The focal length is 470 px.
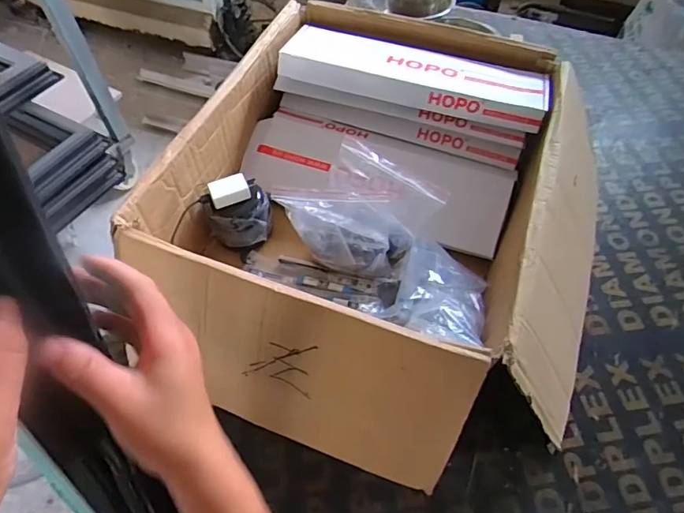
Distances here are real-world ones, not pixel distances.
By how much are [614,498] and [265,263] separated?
0.54m

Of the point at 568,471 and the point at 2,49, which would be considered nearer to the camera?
the point at 568,471

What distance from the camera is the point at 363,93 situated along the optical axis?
0.74 metres

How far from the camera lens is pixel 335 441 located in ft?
1.79

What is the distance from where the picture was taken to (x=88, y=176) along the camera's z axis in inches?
62.33

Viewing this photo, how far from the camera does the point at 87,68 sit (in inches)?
61.41

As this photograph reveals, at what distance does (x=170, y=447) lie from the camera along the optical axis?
0.28 meters

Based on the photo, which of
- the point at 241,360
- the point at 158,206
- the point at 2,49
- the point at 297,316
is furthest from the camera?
the point at 2,49

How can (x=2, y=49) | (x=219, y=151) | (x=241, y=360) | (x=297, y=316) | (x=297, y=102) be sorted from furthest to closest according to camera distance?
(x=2, y=49) > (x=297, y=102) > (x=219, y=151) > (x=241, y=360) > (x=297, y=316)

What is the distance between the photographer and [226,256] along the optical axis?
28.46 inches

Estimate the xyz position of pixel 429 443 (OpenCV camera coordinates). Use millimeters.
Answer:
(95, 203, 505)

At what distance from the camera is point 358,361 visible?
0.48 metres

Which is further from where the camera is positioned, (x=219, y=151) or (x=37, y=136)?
(x=37, y=136)

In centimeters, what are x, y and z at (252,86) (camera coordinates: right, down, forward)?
(-14.3, -26.9, 73.5)

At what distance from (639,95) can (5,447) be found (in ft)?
3.96

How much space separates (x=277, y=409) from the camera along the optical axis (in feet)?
1.83

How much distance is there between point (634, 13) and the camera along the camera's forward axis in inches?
74.67

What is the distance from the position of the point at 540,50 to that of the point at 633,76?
465 mm

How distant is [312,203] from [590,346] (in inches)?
17.27

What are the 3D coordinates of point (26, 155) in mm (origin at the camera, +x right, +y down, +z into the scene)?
(-1157, -372, 1710)

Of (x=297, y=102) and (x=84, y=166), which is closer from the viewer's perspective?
(x=297, y=102)

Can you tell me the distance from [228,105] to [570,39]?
2.972ft

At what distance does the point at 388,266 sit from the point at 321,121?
0.932 ft
